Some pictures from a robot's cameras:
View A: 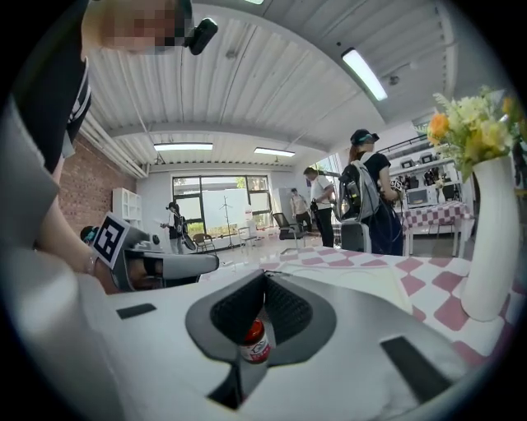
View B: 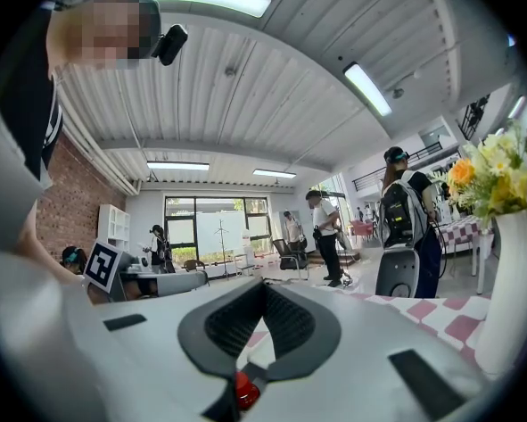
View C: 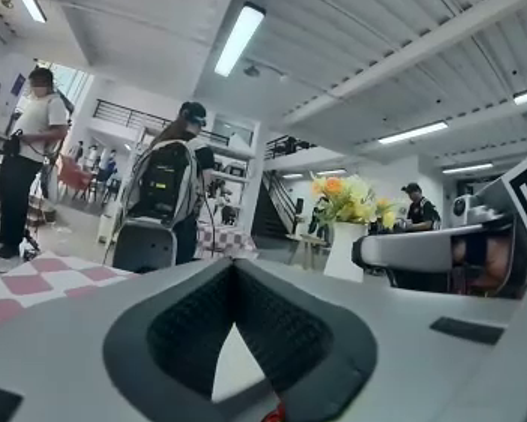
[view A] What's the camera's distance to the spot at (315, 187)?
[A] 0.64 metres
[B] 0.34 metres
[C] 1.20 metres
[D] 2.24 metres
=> D
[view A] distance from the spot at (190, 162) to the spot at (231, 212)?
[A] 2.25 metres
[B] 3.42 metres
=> A
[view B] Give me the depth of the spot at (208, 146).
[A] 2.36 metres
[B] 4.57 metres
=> A
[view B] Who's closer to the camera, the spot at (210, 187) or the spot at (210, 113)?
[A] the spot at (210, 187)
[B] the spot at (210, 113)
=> B
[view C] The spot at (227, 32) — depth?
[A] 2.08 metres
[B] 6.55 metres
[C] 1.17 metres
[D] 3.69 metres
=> A
